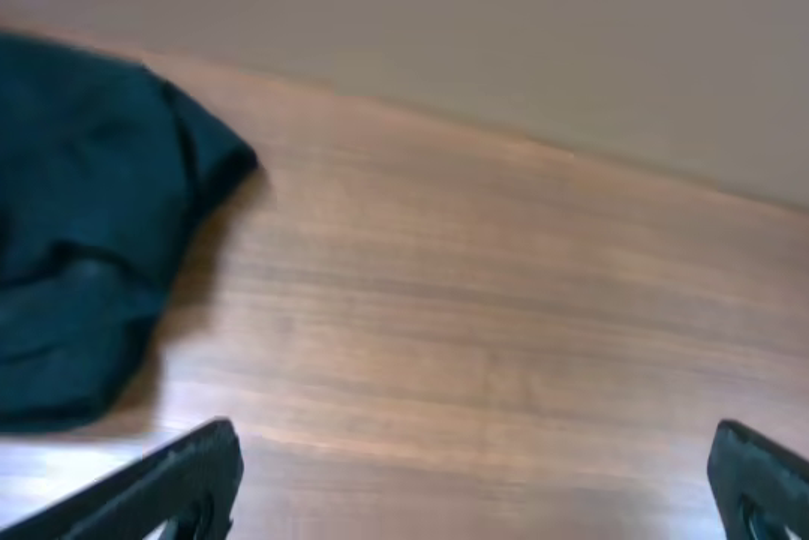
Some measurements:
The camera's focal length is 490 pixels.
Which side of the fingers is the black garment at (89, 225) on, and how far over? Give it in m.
Maybe 0.256m left.

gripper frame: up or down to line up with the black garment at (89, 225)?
You'd move down.

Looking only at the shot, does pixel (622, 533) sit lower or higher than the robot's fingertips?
Pixel (622, 533) is lower in the shot.

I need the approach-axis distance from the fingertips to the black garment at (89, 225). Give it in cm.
22.4cm forward.

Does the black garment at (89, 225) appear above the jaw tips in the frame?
Yes.

